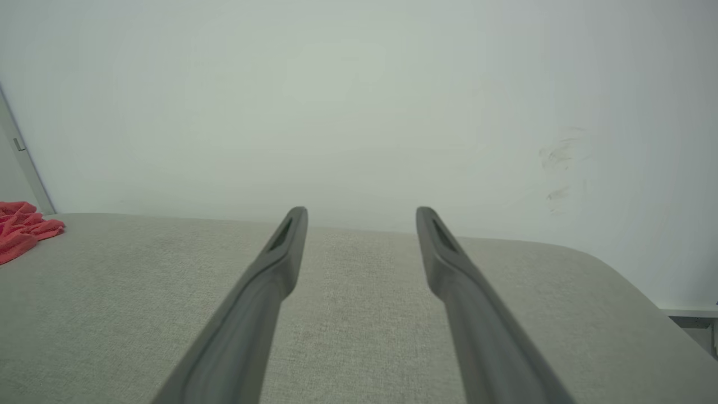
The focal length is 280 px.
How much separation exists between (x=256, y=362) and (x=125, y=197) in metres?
0.90

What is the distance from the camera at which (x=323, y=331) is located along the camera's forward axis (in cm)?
26.6

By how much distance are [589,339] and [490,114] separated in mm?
422

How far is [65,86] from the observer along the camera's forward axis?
62.4cm

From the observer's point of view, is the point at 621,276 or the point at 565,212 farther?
the point at 565,212

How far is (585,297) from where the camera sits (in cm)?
32.4

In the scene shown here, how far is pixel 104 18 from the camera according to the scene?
558 mm

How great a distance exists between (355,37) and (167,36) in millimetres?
400

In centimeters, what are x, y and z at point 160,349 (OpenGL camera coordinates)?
(-18.2, -14.0, -24.4)

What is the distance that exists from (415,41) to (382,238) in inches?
14.83

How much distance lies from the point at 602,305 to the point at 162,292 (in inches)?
20.36

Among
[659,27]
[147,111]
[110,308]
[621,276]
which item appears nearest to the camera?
[110,308]

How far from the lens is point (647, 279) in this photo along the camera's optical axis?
638 mm

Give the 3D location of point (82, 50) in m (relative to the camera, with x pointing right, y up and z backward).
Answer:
(-0.629, 0.335, -0.587)

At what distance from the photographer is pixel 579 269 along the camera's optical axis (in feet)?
1.25

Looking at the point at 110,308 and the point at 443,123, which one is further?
the point at 443,123

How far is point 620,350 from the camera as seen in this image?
0.26 m

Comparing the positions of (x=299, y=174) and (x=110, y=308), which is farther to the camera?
(x=299, y=174)

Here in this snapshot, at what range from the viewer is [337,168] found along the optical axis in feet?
2.04

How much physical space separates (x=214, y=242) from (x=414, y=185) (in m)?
0.41

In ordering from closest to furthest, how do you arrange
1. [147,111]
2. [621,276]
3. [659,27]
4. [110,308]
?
[110,308], [621,276], [659,27], [147,111]

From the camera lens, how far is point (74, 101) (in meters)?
0.64

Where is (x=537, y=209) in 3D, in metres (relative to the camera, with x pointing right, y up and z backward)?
(0.402, -0.027, -0.608)
